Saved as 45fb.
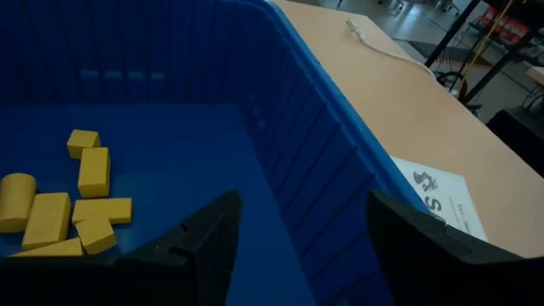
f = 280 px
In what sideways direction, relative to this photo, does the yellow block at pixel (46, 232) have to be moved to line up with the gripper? Right.
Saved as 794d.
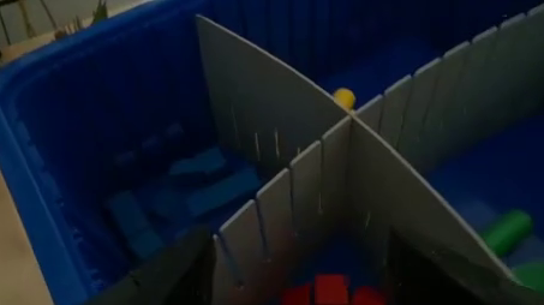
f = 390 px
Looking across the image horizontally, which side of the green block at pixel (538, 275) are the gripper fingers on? Left.
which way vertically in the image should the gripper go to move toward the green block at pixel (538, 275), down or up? Down.
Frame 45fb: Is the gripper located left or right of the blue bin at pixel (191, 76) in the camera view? Right.
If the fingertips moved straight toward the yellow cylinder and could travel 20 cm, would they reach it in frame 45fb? No.
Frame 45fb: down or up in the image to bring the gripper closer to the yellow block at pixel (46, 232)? Down.
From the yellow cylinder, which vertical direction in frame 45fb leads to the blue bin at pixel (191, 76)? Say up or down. Up.
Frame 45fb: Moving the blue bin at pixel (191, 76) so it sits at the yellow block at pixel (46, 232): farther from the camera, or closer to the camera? Closer.
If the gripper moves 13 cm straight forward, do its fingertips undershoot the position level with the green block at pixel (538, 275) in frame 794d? Yes.
